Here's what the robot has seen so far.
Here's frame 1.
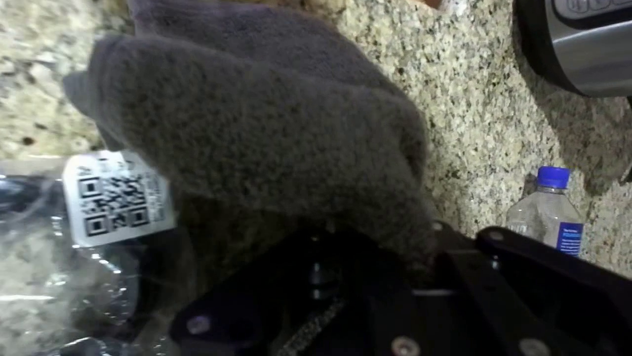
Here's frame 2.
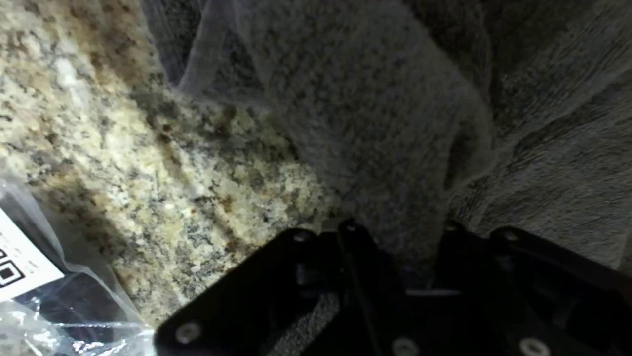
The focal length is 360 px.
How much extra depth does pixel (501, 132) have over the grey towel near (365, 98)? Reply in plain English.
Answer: Close to 4.7 cm.
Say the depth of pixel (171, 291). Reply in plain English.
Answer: Somewhere near 21.3 cm.
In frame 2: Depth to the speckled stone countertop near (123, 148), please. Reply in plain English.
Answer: Estimated at 17.5 cm.
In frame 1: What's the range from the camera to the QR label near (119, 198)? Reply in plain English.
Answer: Estimated at 19.8 cm.
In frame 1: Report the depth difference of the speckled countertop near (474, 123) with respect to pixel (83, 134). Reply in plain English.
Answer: Roughly 16.6 cm farther from the camera.
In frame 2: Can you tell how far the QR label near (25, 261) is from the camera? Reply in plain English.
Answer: The depth is 15.4 cm.
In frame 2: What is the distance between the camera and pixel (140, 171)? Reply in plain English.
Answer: Roughly 18.0 cm.
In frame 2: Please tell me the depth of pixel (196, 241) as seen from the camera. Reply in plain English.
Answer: It's roughly 20.1 cm from the lens.
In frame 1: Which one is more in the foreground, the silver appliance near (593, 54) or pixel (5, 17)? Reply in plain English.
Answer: Pixel (5, 17), I think.
